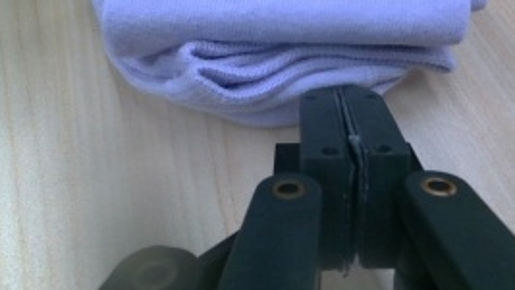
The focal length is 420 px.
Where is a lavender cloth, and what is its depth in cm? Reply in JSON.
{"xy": [224, 51], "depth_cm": 10.0}
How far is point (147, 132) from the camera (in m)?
0.12
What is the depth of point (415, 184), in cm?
6.5
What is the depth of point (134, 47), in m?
0.10
